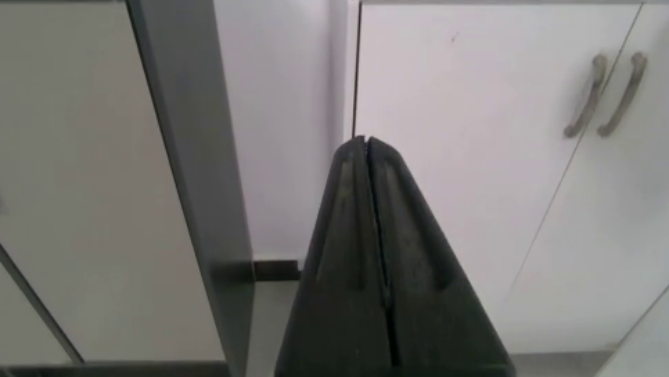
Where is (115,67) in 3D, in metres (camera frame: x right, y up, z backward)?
(-0.184, 0.102, -0.374)

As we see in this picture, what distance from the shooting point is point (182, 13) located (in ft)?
1.455

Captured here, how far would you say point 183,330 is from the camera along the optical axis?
0.638m

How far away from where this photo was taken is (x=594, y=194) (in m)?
0.513

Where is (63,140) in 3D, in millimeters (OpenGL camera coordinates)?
(-255, 45, -420)

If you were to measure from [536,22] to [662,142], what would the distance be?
219 millimetres

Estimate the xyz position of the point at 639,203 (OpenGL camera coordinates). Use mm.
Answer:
(356, -17, -530)

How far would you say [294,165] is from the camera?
2.575 ft

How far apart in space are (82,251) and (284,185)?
0.364 m

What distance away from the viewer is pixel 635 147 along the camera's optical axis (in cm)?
47.3

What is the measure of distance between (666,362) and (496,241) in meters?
0.588

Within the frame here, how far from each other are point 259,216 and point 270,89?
0.276 metres

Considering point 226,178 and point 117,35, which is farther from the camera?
point 226,178

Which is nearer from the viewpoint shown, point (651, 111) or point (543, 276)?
point (651, 111)

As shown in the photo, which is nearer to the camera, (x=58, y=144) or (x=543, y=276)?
(x=58, y=144)

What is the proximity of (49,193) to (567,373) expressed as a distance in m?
0.852

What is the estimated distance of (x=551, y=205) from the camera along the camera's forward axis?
1.697ft

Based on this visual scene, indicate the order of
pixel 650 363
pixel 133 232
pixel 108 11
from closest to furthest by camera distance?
pixel 108 11
pixel 133 232
pixel 650 363

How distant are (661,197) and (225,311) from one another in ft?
1.871

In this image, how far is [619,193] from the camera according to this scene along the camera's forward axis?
51.6 cm

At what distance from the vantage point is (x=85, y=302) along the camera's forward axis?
1.918 feet

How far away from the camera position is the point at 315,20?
614 millimetres

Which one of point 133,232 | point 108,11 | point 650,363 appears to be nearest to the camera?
point 108,11
